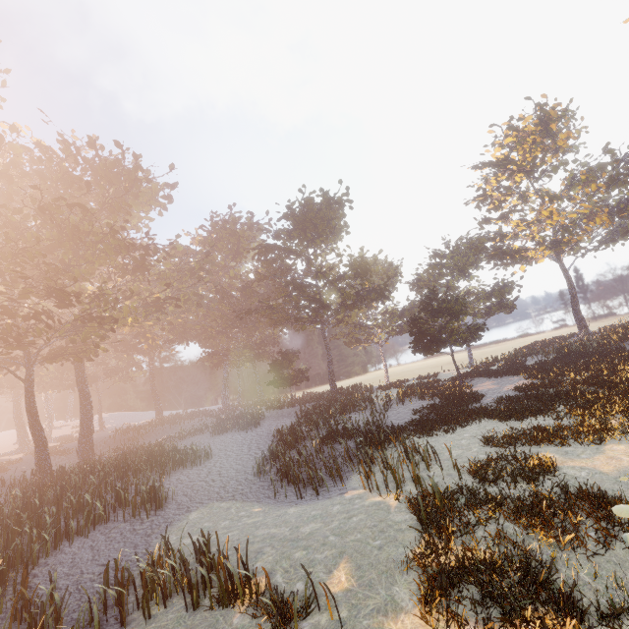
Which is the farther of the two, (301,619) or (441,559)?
(441,559)

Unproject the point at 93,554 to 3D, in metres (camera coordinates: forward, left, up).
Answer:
(11.80, 8.28, -9.01)

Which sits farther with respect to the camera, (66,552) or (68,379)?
(68,379)

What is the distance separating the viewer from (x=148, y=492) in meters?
16.0

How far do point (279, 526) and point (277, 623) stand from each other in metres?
4.75

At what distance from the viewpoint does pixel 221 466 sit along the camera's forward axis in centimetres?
2177

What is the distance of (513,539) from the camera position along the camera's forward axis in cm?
710

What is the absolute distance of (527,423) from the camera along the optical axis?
597 inches

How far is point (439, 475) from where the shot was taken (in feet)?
39.1

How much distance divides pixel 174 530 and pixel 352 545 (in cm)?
849

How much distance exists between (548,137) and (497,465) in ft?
160

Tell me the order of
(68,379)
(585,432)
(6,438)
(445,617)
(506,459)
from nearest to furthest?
(445,617) < (506,459) < (585,432) < (68,379) < (6,438)

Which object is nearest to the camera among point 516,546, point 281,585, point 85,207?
point 516,546

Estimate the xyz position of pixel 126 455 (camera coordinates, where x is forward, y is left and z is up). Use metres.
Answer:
(24.02, 14.37, -10.77)

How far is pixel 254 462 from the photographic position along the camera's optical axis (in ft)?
70.6

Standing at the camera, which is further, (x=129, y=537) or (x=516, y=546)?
(x=129, y=537)

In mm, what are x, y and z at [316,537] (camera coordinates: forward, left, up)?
(9773, -76, -6918)

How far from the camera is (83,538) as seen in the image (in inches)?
520

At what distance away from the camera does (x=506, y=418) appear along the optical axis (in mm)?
16594

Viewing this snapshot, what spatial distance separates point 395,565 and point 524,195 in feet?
168

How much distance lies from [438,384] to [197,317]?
36345 mm

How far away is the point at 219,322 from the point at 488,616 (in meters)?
54.7

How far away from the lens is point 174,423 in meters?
47.1
